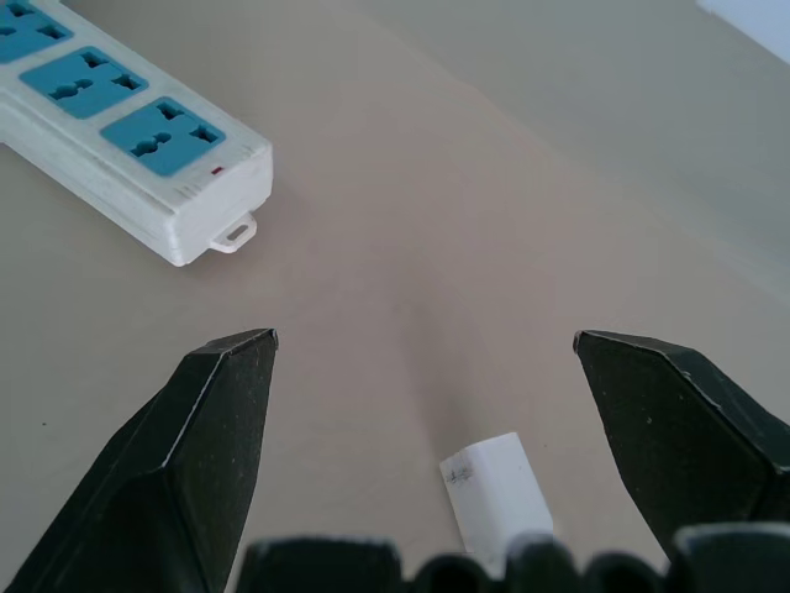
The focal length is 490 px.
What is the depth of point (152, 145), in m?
0.190
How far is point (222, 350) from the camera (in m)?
0.078
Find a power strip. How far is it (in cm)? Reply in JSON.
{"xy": [177, 172], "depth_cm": 18.4}
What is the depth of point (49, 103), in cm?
18.4
